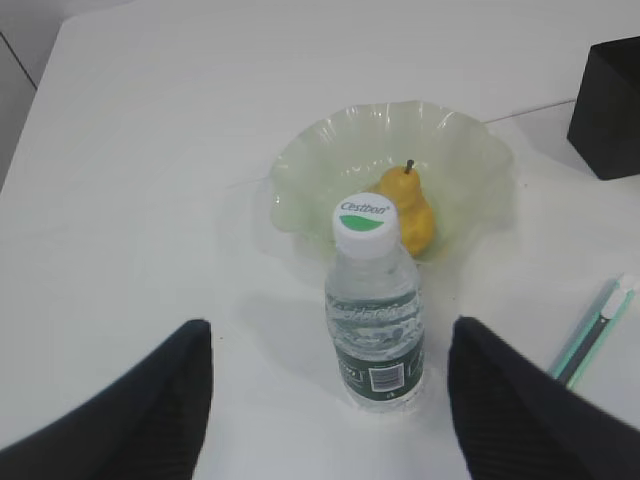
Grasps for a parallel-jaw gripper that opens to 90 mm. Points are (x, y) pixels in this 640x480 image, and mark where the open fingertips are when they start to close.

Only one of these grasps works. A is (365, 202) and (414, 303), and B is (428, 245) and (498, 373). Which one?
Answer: A

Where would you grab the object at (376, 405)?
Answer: [[327, 216], [440, 270]]

